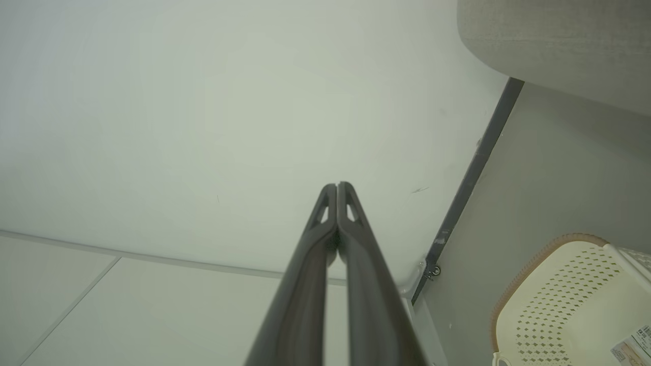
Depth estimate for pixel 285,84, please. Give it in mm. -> about 710 millimetres
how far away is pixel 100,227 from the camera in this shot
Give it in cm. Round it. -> about 100 centimetres
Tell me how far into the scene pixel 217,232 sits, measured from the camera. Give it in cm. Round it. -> about 101 centimetres
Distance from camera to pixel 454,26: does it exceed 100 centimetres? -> no
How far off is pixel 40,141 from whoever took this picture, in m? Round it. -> about 0.79 metres
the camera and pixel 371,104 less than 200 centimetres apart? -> yes
